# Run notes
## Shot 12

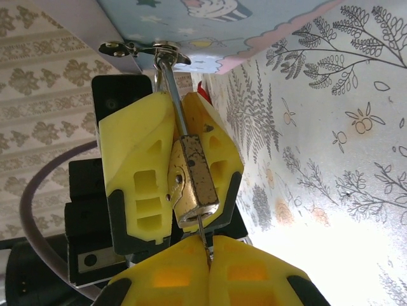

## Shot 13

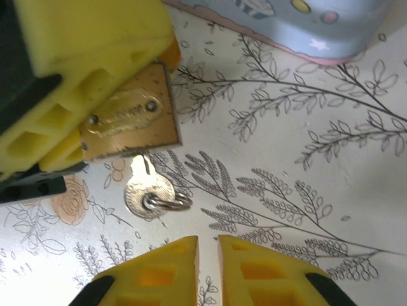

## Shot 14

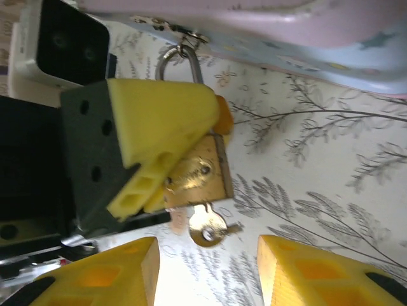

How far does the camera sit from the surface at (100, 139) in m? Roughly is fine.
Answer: The distance between the lens and the surface at (100, 139) is 0.09 metres.
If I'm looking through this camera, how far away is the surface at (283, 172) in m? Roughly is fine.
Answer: The camera's distance to the surface at (283, 172) comes out to 0.13 metres.
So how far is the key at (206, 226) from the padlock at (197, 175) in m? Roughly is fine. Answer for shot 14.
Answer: A string stretched from the key at (206, 226) to the padlock at (197, 175) would measure 0.02 metres.
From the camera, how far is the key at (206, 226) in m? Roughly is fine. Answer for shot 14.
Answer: In camera coordinates, the key at (206, 226) has a depth of 0.10 metres.
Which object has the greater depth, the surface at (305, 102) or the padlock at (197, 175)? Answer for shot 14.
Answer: Given the surface at (305, 102) and the padlock at (197, 175), the farther one from the lens is the surface at (305, 102).
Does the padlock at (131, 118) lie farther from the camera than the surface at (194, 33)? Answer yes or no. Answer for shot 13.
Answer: no
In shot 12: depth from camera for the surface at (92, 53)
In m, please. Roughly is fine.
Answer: As far as I can tell, the surface at (92, 53) is 0.64 metres from the camera.
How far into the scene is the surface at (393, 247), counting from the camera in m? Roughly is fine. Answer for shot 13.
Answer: Seen from the camera, the surface at (393, 247) lies at a depth of 0.09 metres.
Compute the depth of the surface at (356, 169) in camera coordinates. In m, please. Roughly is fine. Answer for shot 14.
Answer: Relative to the camera, the surface at (356, 169) sits at a depth of 0.10 metres.
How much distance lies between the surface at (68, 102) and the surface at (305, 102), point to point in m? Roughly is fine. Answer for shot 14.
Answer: In the real scene, the surface at (68, 102) and the surface at (305, 102) are separated by 0.11 metres, point to point.
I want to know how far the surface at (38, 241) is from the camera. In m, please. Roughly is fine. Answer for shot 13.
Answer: From the lens, the surface at (38, 241) is about 0.15 metres away.
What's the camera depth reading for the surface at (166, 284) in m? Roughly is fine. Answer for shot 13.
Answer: Along the camera's viewing axis, the surface at (166, 284) is 0.07 metres out.
